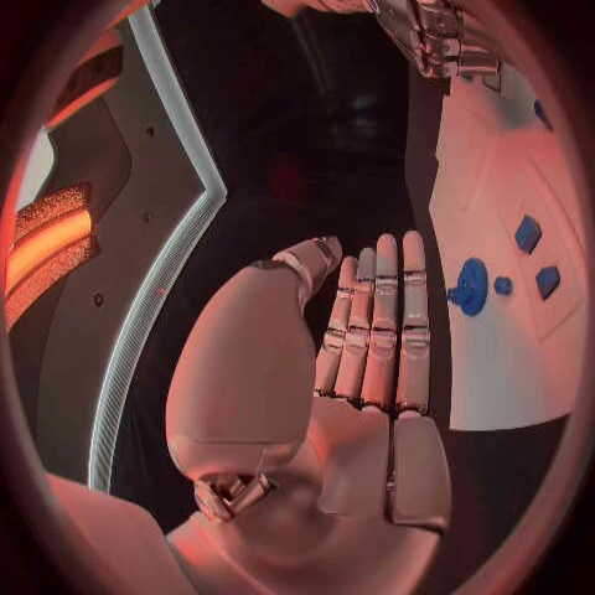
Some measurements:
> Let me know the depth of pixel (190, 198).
1.29 m
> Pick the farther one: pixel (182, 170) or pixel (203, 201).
Pixel (203, 201)
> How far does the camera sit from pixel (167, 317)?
1.22 m
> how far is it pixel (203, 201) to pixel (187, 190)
0.19 m
